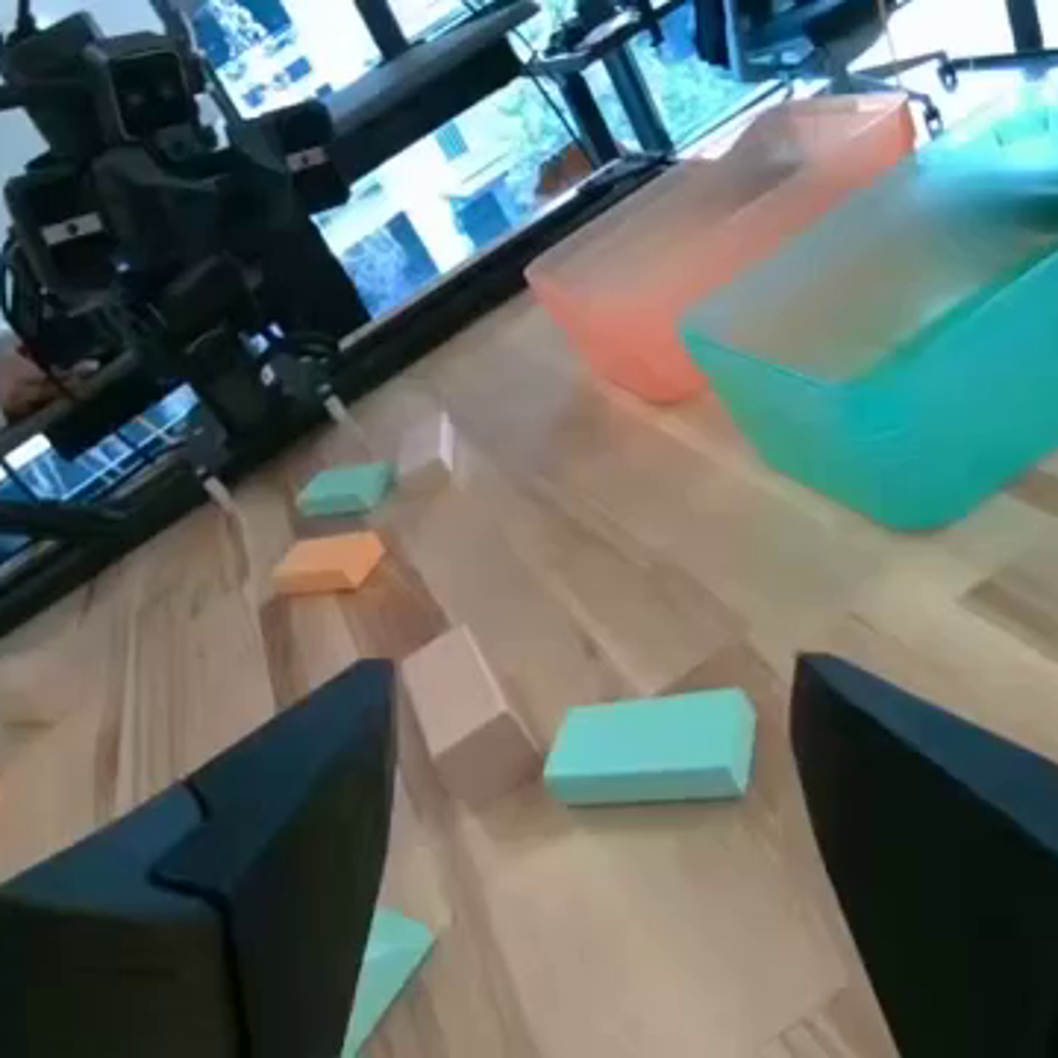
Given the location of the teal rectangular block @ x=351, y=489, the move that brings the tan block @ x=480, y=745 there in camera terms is 87mm left, 95mm up and 262mm forward.
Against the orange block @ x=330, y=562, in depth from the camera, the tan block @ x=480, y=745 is closer.
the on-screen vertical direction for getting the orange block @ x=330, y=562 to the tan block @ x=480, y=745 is down
